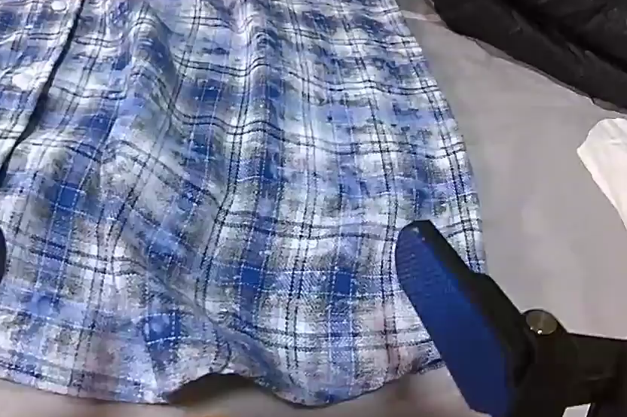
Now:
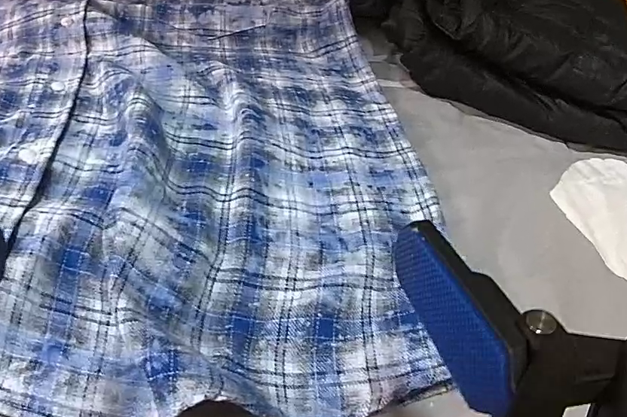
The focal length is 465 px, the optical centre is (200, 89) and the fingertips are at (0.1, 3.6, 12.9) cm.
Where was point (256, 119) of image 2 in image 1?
[272, 44]
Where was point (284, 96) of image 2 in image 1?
[302, 21]
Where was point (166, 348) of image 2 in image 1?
[168, 307]
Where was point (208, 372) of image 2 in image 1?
[213, 338]
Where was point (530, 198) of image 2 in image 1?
[558, 153]
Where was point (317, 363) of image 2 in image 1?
[332, 323]
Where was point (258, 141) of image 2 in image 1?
[274, 69]
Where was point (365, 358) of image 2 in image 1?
[383, 320]
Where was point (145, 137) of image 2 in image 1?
[151, 61]
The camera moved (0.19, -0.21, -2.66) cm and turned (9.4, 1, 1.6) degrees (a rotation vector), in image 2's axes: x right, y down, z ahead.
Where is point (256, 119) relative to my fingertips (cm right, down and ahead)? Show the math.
Same point in image 1: (272, 44)
Lens distortion: small
Without the rotation = (272, 44) rotated by (-9.4, -1, -1.6) degrees = (263, 119)
Shift in x = 263 - 256 = 7 px, too small to triangulate
Estimated depth ~ 32.6 cm
Right of the camera = (x - centre x) * depth / focal length = (256 - 200) * 32.6 / 465 = 3.9 cm
Down from the camera = (y - centre y) * depth / focal length = (119 - 89) * 32.6 / 465 = 2.1 cm
From the fingertips = (right, down, depth) - fingertips = (3.9, 2.1, 32.6) - (0.1, 3.6, 12.9) = (3.8, -1.5, 19.7) cm
Would the fingertips close on that exact spot? no
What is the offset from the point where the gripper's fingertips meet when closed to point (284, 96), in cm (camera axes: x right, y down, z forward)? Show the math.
Same point in image 1: (302, 21)
Lens distortion: small
Without the rotation = (302, 21) rotated by (-9.4, -1, -1.6) degrees = (292, 95)
Shift in x = 292 - 284 = 8 px, too small to triangulate
Estimated depth ~ 36.6 cm
Right of the camera = (x - centre x) * depth / focal length = (284 - 200) * 36.6 / 465 = 6.6 cm
Down from the camera = (y - centre y) * depth / focal length = (96 - 89) * 36.6 / 465 = 0.6 cm
From the fingertips = (right, down, depth) - fingertips = (6.6, 0.6, 36.6) - (0.1, 3.6, 12.9) = (6.5, -3.0, 23.7) cm
Would the fingertips close on that exact spot? no
